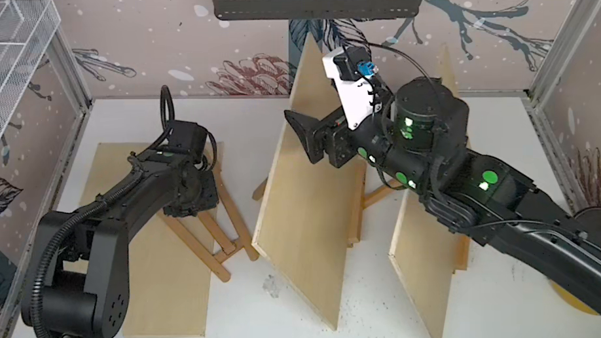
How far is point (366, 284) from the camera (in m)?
0.909
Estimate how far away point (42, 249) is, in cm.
50.1
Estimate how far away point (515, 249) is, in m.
0.467
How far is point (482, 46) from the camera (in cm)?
115.8
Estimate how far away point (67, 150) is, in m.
1.191
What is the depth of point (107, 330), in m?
0.498
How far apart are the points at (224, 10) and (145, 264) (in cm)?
52.2
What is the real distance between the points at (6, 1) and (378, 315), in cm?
91.4
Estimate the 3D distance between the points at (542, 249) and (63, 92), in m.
1.123
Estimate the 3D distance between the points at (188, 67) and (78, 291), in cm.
80.5
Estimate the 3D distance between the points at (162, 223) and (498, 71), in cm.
90.2
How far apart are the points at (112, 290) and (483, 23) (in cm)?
99.2
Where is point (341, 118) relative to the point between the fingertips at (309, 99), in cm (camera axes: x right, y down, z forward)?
3.3, 3.1, -9.0
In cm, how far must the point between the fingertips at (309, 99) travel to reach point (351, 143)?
10.8
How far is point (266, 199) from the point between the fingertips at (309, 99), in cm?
15.1
